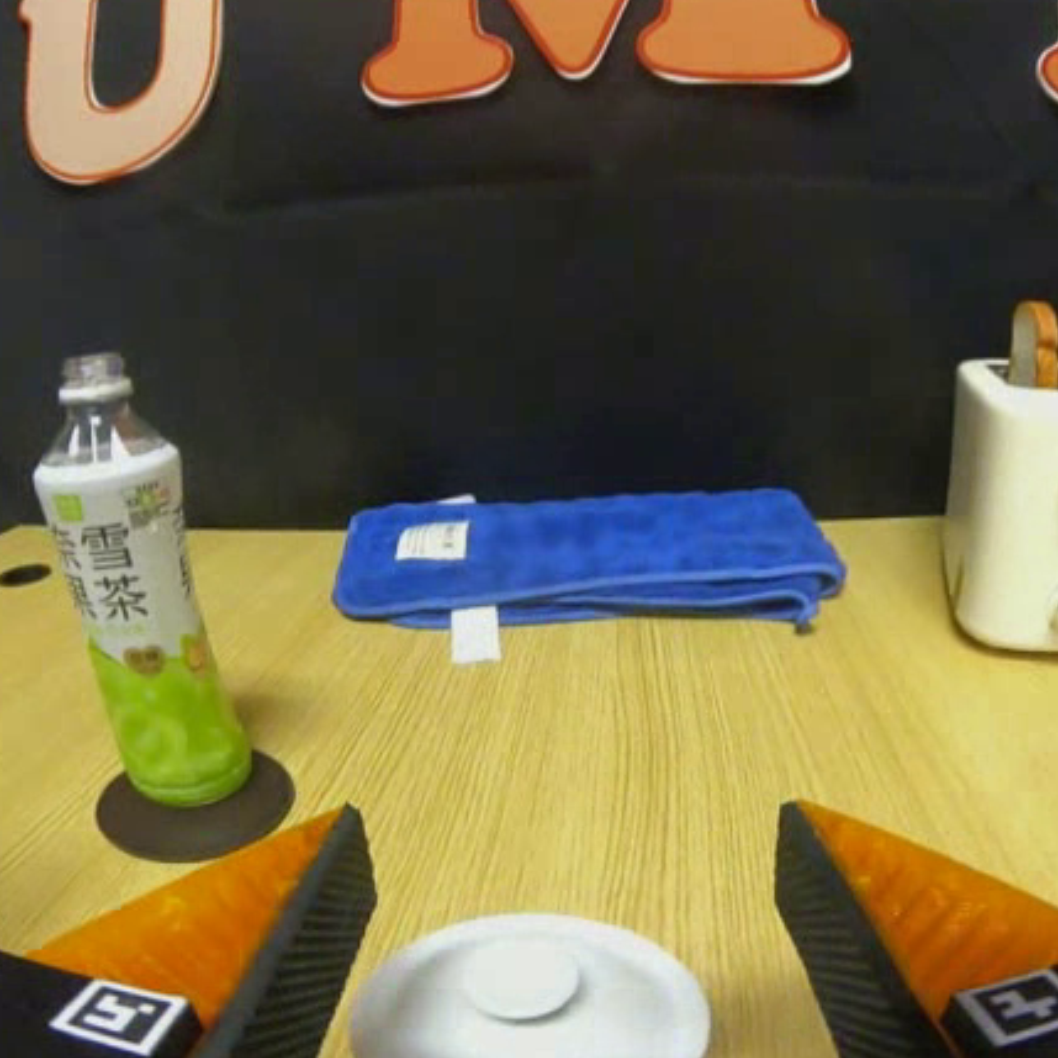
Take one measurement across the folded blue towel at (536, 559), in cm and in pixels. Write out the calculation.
True size ≈ 38.5 cm
Opposite edges: (341, 562), (839, 555)
Apparent size = √((839 − 341)² + (562 − 555)²) = 498 px
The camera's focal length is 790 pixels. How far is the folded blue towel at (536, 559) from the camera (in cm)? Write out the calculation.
Distance = focal length × true size / apparent size = 790 × 38.5 / 498 = 61.1 cm
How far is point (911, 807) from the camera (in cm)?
29.0
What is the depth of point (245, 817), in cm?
30.7
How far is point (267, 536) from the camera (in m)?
0.739
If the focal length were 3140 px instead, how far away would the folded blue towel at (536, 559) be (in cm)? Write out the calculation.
Distance = focal length × true size / apparent size = 3140 × 38.5 / 498 = 242.8 cm
